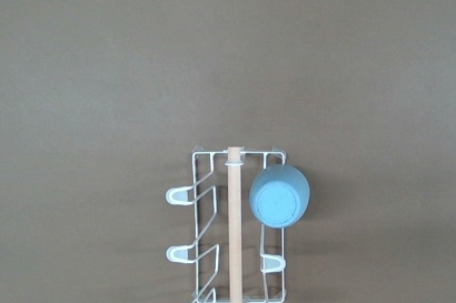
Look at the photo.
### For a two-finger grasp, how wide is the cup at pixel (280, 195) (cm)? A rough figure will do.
~7 centimeters

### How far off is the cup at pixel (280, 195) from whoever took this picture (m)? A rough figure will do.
~0.48 meters

